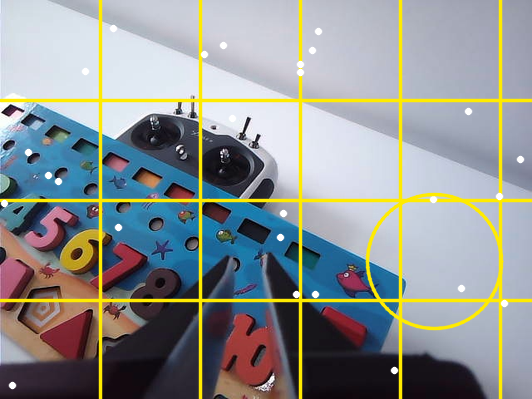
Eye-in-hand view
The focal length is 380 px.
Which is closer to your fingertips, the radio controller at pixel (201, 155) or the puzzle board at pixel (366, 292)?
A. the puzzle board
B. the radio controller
A. the puzzle board
